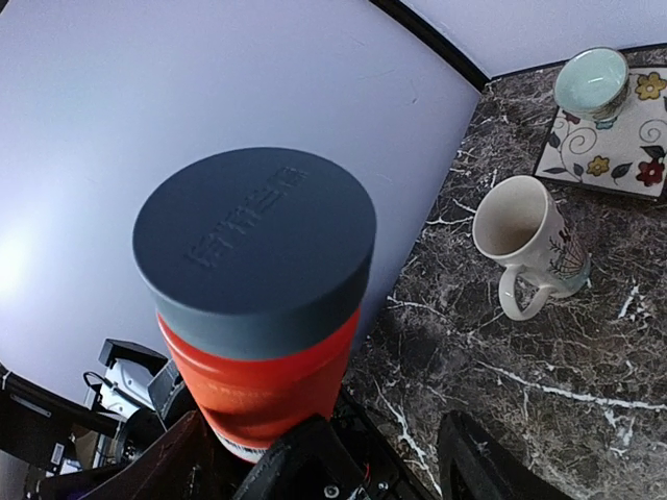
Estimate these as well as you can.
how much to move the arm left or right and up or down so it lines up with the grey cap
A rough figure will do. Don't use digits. thirteen millimetres left, sixty-one millimetres up
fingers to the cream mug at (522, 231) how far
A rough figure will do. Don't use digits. three hundred forty-six millimetres
